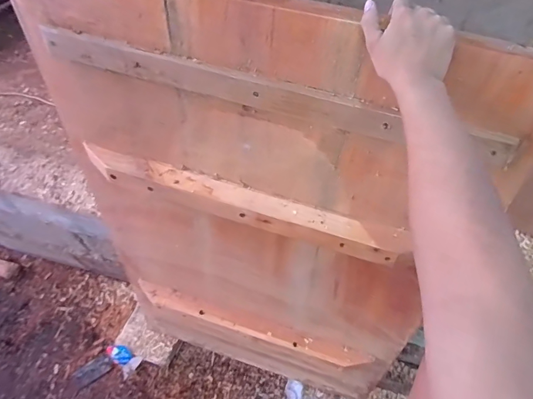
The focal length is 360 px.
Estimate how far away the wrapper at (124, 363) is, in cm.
128.6
